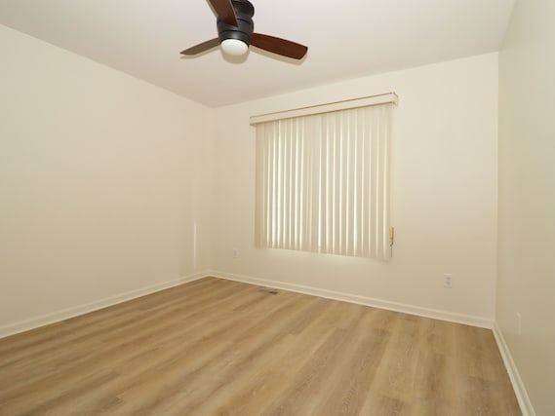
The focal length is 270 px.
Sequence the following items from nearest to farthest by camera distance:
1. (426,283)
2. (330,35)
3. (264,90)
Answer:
(330,35), (426,283), (264,90)

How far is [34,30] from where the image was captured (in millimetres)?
2363

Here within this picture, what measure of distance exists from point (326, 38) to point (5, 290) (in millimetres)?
3505

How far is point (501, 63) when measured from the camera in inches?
92.3

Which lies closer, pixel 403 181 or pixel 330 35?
pixel 330 35

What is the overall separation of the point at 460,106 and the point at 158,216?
11.9 feet

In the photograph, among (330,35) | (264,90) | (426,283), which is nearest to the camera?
(330,35)

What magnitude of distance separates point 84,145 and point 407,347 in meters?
3.55

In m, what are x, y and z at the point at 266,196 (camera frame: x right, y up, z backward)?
(-0.15, 0.16, -3.76)

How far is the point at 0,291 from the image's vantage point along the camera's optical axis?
228 cm

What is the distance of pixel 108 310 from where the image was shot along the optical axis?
9.50 ft

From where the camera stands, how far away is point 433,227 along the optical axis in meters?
2.72

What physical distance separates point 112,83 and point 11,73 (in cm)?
85

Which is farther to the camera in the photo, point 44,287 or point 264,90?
point 264,90

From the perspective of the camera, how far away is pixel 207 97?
3858 mm

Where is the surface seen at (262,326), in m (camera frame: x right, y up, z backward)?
(-0.14, -1.10, -2.52)

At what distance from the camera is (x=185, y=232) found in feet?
12.8

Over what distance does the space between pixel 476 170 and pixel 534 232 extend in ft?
4.08

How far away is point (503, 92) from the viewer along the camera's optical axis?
226 centimetres

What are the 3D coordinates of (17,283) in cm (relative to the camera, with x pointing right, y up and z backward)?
(-226, -65, -238)

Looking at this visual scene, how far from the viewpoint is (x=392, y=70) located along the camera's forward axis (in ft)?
9.59

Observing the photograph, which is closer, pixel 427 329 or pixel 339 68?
pixel 427 329

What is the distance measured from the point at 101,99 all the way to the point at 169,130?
85cm
